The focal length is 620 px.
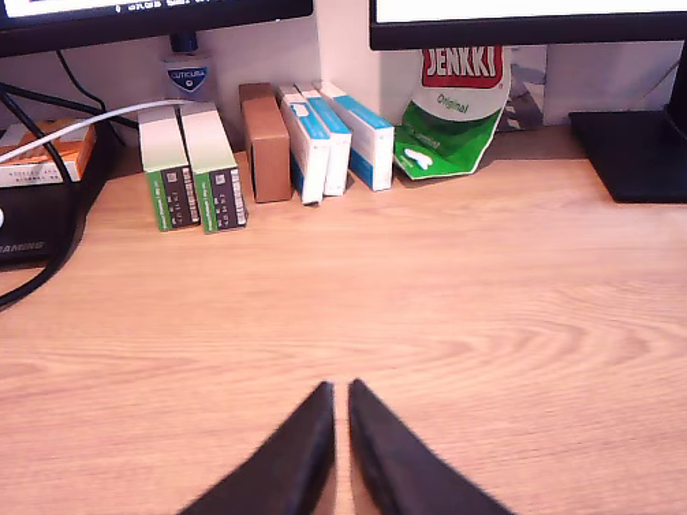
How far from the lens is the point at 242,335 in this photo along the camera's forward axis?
13.76 inches

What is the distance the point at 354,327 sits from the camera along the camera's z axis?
13.90 inches

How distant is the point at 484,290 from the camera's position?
379 mm

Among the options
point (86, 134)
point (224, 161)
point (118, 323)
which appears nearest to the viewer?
point (118, 323)

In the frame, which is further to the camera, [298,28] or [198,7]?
[298,28]

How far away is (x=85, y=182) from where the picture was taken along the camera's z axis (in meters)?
0.494

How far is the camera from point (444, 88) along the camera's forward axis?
56.1 centimetres

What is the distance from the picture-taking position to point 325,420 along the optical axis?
4.34 inches

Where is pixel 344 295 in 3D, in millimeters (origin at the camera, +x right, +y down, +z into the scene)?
(1, 24, 379)

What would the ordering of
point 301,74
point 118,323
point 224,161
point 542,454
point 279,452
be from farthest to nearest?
point 301,74, point 224,161, point 118,323, point 542,454, point 279,452

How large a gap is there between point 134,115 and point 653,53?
48.7 cm

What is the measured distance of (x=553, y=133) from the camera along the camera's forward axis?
593mm

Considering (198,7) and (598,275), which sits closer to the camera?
(598,275)

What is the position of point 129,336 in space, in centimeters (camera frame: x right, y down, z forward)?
(-12.4, 4.6, 35.4)

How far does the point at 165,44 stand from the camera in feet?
1.816

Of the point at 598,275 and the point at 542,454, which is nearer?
the point at 542,454

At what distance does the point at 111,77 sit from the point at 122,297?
26.5 centimetres

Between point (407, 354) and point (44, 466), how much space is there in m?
0.183

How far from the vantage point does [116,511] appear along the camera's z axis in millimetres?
252

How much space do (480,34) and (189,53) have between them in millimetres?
262

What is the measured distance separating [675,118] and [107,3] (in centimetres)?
48.8

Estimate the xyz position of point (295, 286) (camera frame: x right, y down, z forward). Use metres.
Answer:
(-0.030, 0.018, 0.391)

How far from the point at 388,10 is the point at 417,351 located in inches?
10.13
